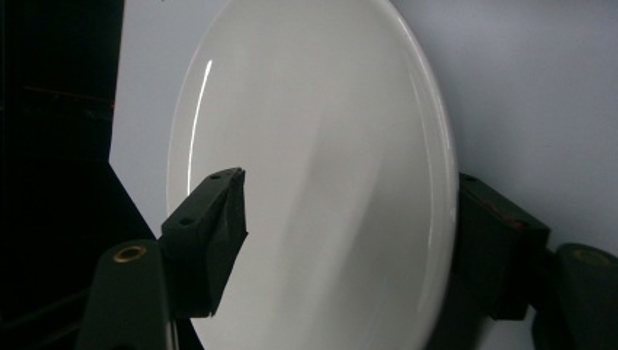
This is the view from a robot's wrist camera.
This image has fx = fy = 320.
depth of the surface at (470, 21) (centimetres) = 9.7
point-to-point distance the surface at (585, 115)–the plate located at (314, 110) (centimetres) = 9.6
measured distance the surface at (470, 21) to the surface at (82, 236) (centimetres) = 130.2
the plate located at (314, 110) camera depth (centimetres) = 14.6
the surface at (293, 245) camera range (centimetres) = 15.5
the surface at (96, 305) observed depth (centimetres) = 5.5
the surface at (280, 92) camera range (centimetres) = 16.3
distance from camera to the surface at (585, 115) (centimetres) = 7.8
